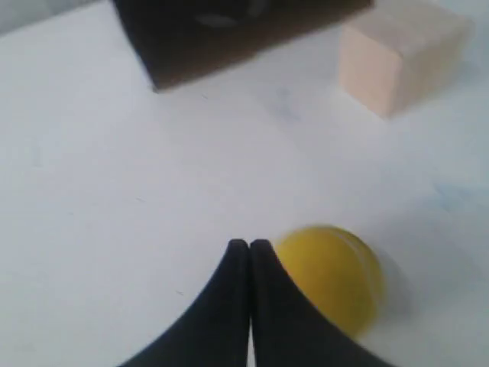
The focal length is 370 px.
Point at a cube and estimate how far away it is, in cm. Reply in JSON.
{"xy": [401, 50], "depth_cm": 24.4}
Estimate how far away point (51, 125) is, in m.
0.355
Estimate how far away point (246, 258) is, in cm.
10.1
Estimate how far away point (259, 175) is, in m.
0.272
